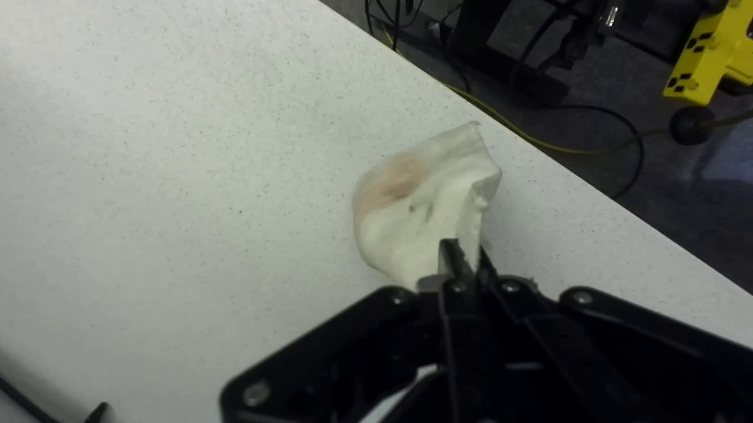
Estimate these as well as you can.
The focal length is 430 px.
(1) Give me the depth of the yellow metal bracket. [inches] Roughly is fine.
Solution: 16 inches
